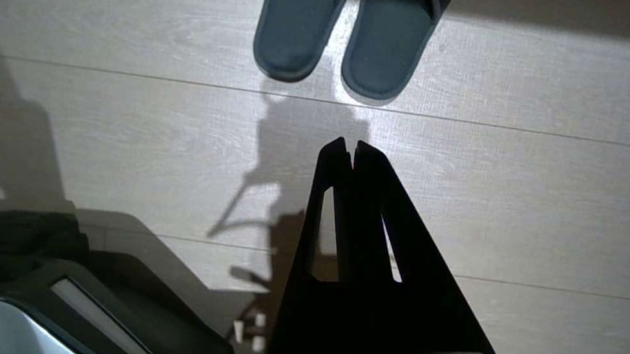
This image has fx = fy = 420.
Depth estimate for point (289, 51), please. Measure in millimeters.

476 millimeters from the camera.

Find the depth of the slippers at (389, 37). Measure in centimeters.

The depth is 46.7 centimeters.

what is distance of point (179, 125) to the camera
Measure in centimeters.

Around 51.0 centimeters.

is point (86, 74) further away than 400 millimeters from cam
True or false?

True

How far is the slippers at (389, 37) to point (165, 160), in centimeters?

Best guess: 30.7 centimeters.

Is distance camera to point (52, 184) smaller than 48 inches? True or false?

True

